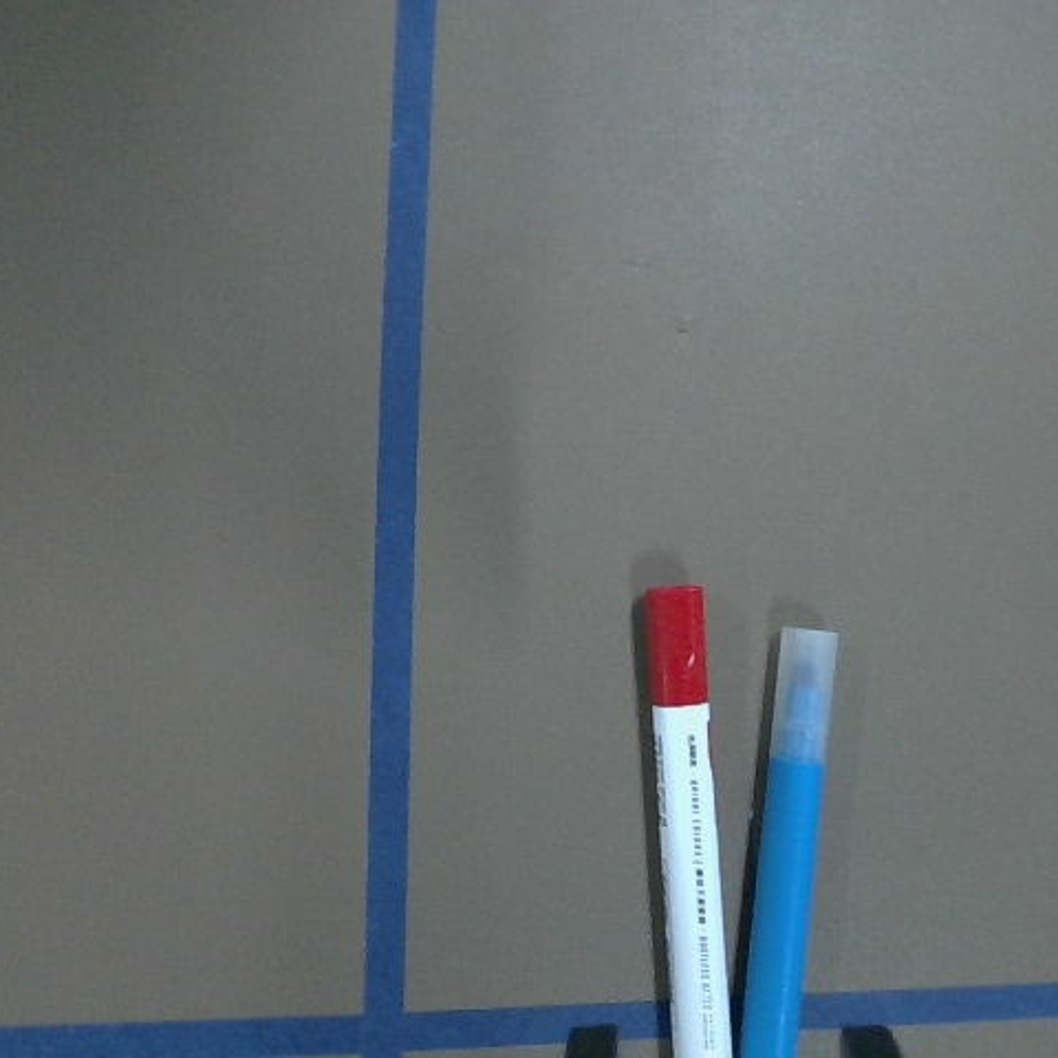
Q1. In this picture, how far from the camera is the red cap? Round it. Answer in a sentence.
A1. The camera is separated from the red cap by 10 in.

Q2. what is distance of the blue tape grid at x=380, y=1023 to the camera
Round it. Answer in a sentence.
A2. Measured from the camera, the blue tape grid at x=380, y=1023 is 10 in away.

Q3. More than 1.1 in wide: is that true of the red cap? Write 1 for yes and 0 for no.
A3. 0

